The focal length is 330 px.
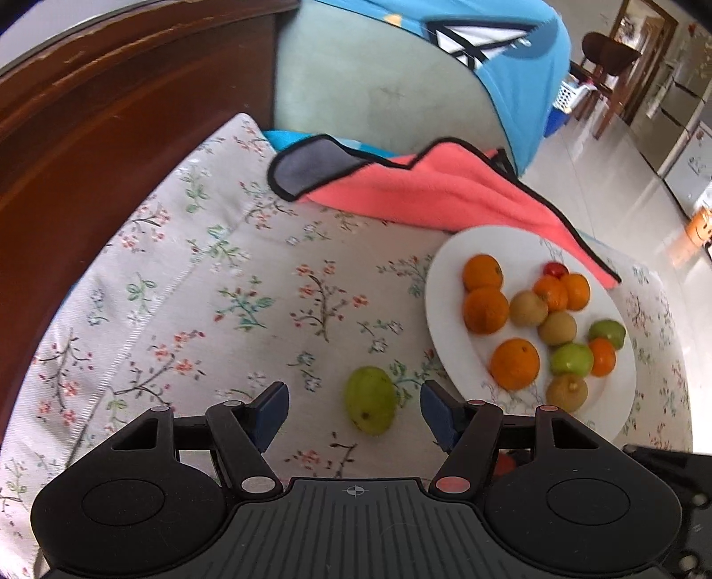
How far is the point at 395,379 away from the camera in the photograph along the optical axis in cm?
19.7

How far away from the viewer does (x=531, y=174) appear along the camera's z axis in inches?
42.57

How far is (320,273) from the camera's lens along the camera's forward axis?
0.235m

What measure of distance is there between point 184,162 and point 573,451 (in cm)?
30.1

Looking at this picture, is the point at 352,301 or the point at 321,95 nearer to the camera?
the point at 352,301

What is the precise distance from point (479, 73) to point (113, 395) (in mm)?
410

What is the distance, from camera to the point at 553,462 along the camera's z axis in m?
0.061

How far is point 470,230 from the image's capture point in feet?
0.876

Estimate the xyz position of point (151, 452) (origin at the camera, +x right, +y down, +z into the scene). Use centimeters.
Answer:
(-5.0, 3.5, 6.5)

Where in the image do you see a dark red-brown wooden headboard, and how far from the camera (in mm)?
(111, 116), 143 mm

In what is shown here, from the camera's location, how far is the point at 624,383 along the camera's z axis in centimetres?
20.6

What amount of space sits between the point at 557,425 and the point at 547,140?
1805mm

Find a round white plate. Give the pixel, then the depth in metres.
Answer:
(444, 285), 0.231 metres

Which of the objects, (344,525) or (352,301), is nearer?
(344,525)

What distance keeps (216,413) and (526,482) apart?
87 millimetres

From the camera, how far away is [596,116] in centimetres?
176.1

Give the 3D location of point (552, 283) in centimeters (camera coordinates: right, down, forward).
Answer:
(15.3, -2.0, 22.8)

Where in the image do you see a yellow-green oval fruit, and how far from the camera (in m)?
[370,400], 0.167 m

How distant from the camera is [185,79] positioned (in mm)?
191

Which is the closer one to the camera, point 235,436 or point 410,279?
point 235,436

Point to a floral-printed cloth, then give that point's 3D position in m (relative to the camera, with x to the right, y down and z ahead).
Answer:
(249, 285), at (-0.074, -0.016, 0.222)
